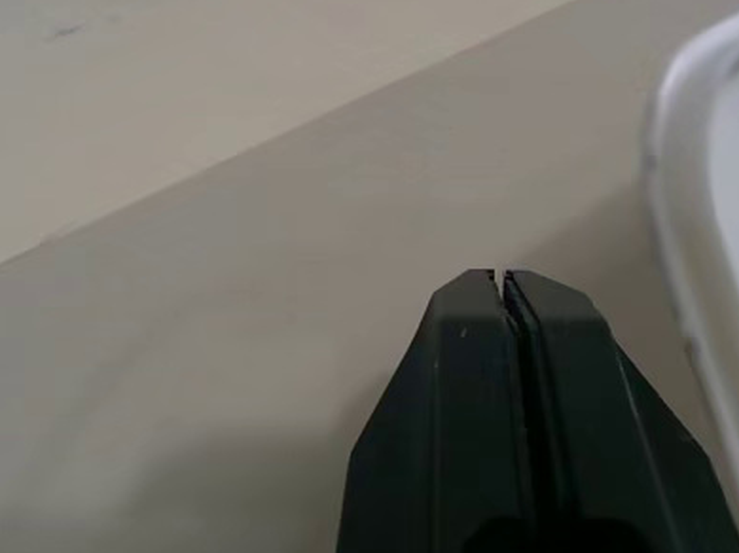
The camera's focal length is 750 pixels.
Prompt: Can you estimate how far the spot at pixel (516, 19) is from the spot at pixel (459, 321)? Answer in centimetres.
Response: 25.4 cm.

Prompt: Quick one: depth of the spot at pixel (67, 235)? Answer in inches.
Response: 7.7 in.

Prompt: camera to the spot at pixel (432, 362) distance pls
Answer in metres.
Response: 0.071 m.

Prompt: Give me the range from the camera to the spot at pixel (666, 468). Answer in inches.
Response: 2.4 in.

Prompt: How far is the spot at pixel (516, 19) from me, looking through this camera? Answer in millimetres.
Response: 299 mm.

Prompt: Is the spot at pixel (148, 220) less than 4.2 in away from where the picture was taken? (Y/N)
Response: N.

